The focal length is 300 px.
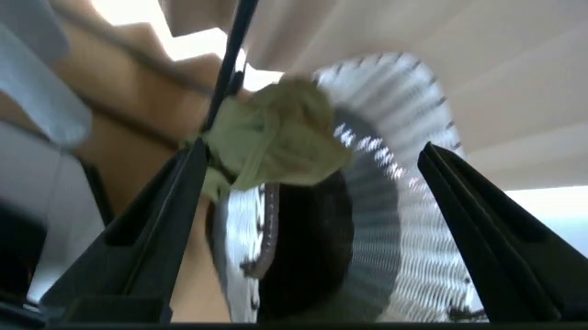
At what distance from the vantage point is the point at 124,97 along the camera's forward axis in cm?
67.0

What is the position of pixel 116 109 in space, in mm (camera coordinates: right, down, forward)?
(-395, -124, 661)

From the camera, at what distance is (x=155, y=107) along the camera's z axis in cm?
69.1

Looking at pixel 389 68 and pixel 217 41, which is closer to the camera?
pixel 389 68

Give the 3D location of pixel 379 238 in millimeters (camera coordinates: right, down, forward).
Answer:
(173, 147, 588)

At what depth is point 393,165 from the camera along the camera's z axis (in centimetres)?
56.0

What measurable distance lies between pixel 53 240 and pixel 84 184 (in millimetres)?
89

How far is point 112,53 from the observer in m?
0.673

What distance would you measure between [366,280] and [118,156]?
1.924 ft

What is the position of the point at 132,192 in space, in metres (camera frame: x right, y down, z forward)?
(-0.352, 0.062, 0.652)

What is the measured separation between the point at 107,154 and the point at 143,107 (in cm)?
13.1

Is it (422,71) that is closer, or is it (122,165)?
(422,71)

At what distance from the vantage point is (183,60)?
729mm

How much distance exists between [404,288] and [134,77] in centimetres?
71.6

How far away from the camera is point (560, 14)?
1.432ft

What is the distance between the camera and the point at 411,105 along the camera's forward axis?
504mm

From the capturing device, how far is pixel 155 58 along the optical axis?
0.705 meters

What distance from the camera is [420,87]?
0.477 m

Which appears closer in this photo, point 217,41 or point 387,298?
point 387,298

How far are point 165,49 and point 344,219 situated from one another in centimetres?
58.6

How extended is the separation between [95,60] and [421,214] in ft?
2.475
